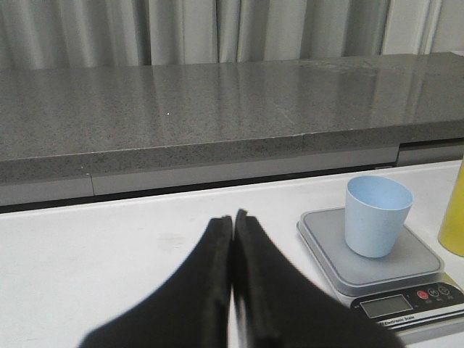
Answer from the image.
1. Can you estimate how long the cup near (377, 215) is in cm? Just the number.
10.1
